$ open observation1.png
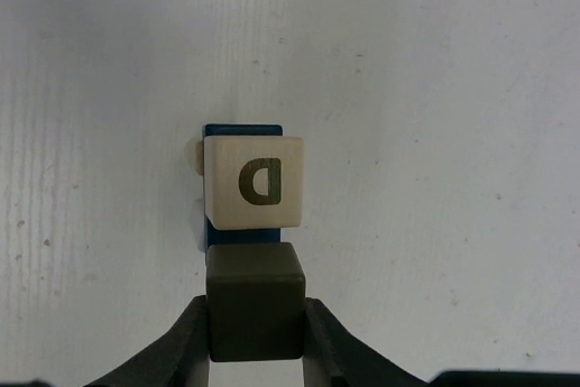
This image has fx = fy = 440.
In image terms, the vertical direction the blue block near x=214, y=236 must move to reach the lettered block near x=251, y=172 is up.
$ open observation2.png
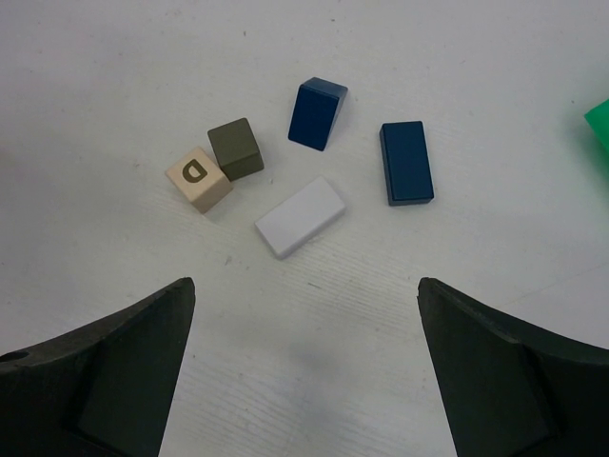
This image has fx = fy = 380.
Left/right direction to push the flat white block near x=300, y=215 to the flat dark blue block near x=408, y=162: right.
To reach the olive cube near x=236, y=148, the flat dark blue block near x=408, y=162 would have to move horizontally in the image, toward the left.
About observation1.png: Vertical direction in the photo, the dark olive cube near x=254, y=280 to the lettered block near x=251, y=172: up.
